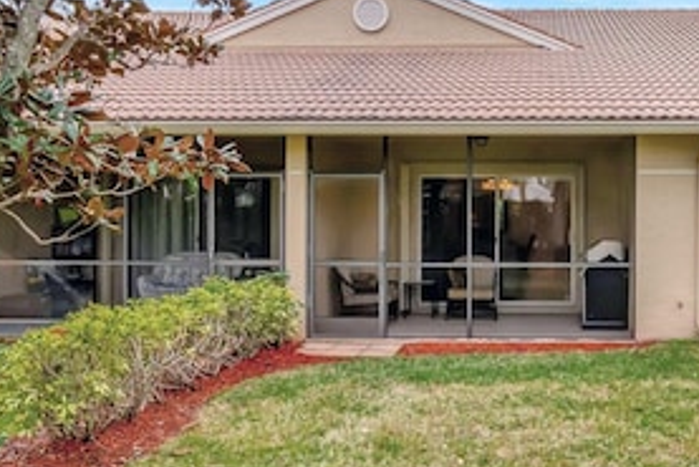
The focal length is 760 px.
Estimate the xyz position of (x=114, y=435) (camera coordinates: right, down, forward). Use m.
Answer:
(-1.64, 1.49, 6.18)

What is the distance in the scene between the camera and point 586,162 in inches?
467

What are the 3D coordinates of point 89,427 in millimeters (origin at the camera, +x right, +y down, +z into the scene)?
(-1753, 1375, 5977)

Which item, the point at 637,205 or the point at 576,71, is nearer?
the point at 637,205

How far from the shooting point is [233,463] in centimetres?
543

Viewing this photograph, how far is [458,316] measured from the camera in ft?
39.2

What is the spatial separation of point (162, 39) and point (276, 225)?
6.44 metres

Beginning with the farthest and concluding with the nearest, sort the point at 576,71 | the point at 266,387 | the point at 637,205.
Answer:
the point at 576,71, the point at 637,205, the point at 266,387

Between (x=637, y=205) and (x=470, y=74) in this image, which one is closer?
(x=637, y=205)

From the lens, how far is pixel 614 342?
933 cm

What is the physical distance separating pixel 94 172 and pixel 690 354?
6.51 m

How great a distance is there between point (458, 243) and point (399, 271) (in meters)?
1.05

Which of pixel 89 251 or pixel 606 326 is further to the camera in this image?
pixel 89 251

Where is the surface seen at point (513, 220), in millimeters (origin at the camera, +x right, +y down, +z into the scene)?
(2714, -206, 12283)

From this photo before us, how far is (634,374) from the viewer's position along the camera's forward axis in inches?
288

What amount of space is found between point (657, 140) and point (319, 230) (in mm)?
5333

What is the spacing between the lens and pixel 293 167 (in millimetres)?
10436

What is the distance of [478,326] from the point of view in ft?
36.0

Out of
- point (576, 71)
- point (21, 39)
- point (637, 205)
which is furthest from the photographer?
point (576, 71)

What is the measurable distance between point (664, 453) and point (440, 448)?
5.23 ft

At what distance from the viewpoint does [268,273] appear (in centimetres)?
1041

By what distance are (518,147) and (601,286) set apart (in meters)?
2.89

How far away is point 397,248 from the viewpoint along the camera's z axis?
41.1ft
